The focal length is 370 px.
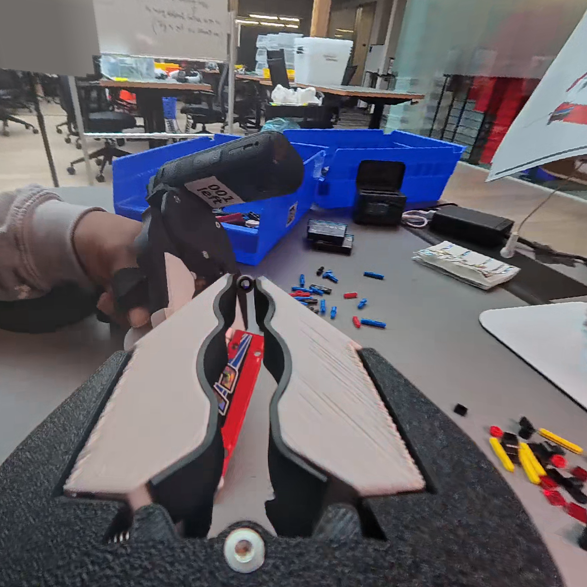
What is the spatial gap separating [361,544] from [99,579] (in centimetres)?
3.6

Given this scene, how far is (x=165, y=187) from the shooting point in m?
0.26

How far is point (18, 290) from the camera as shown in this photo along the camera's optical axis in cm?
29.5

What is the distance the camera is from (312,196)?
65.7cm

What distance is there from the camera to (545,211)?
3.39 metres

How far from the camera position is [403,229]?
629 millimetres

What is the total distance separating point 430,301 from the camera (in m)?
0.43

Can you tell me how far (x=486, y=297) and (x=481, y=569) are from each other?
1.446ft

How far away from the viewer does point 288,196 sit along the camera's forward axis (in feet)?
1.61

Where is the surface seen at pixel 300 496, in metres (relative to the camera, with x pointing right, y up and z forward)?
(0.001, -0.041, 0.071)

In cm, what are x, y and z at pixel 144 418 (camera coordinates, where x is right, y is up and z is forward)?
(-3.1, -2.6, 7.1)

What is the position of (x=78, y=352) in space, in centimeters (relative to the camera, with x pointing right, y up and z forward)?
(-18.4, -5.1, 28.7)

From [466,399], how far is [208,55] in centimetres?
253.1

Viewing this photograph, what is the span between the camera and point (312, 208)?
675 millimetres

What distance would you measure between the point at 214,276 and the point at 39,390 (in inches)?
6.18

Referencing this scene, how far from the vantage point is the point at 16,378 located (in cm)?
25.3
